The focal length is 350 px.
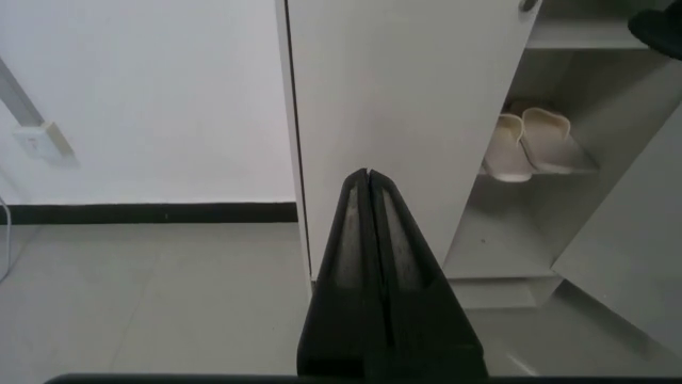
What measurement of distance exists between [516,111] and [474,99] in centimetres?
30.9

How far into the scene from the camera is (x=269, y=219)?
2.878 feet

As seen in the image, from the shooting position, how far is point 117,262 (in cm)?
81.1

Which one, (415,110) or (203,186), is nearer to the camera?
(415,110)

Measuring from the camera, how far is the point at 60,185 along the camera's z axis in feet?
2.635

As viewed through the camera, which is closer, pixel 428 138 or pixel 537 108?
pixel 428 138

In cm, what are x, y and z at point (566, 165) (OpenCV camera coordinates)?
(34.5, -4.5, 53.1)

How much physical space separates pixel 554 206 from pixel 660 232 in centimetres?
17.9

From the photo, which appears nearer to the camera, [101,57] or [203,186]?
[101,57]

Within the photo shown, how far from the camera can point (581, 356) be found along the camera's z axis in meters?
0.678

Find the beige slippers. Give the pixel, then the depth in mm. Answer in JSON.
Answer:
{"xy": [529, 144], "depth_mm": 567}

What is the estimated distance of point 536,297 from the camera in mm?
729

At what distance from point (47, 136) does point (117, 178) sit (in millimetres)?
149

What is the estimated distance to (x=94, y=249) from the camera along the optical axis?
836mm

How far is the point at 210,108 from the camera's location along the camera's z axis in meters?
0.674

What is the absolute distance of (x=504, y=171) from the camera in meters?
0.521

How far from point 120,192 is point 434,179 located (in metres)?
0.726

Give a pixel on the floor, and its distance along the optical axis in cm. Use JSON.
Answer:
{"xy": [160, 299], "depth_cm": 75.1}

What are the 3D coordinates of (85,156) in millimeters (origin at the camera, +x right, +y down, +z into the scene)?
(-540, -84, 749)
